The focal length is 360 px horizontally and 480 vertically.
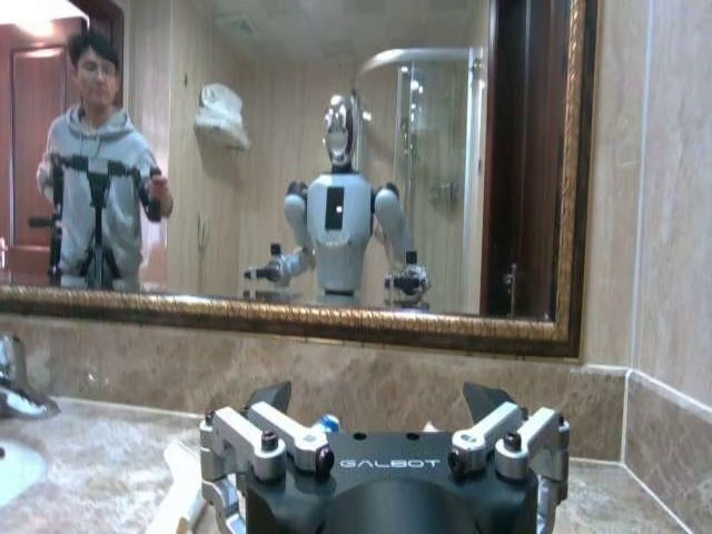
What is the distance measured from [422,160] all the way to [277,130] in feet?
4.817

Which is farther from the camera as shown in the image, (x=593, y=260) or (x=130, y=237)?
(x=130, y=237)

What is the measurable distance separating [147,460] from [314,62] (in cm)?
312.2

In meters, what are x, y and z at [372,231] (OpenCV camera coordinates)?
(0.060, -0.143, 1.582)

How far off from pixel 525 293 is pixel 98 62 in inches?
79.39

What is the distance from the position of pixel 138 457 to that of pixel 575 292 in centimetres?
75.0

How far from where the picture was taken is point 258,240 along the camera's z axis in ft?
10.639

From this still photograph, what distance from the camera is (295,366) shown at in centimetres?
69.0

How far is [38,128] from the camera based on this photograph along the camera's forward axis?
216.0 centimetres

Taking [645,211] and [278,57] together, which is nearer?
[645,211]

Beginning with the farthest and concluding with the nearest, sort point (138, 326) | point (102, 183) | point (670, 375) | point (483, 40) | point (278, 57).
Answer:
point (278, 57) > point (483, 40) > point (102, 183) > point (138, 326) > point (670, 375)

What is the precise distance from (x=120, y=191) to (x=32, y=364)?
1.091m

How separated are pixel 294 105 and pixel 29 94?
5.879 ft

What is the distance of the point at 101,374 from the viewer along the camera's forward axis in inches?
29.57

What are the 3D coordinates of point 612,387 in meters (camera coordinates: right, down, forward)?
(0.434, 0.143, 0.615)

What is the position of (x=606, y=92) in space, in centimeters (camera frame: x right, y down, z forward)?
(42.3, -23.4, 61.2)

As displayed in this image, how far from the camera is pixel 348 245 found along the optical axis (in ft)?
4.987

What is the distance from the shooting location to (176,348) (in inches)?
28.54

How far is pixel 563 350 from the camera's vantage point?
62.1 cm

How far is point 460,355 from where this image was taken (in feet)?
2.126

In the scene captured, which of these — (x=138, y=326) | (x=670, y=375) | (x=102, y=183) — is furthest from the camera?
(x=102, y=183)

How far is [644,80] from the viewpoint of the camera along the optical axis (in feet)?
1.967
